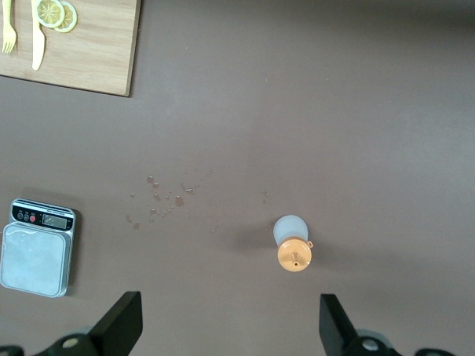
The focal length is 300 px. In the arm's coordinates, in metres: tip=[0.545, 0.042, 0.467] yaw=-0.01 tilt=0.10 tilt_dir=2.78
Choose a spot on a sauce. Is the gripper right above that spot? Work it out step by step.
Sauce: at (294, 245)
Where the gripper would land: (266, 199)
Error right in the picture ≈ 0.049 m
Error up in the picture ≈ -0.054 m
Picture right, in the arm's axes = (cos(yaw), sin(yaw)) = (cos(-0.01), sin(-0.01)) = (1.000, -0.010)
Picture up, in the arm's axes = (-sin(yaw), cos(yaw)) = (0.010, 1.000)
Move = error right × picture right + error up × picture up = 0.049 × (1.000, -0.010) + (-0.054) × (0.010, 1.000) = (0.048, -0.054) m
New position = tip + move = (0.545, 0.042) + (0.048, -0.054) = (0.593, -0.012) m
Distance to move = √(0.048² + (-0.054)²) = 0.072 m
Lined up (within 0.02 m)? 0.072 ≥ 0.02, so no
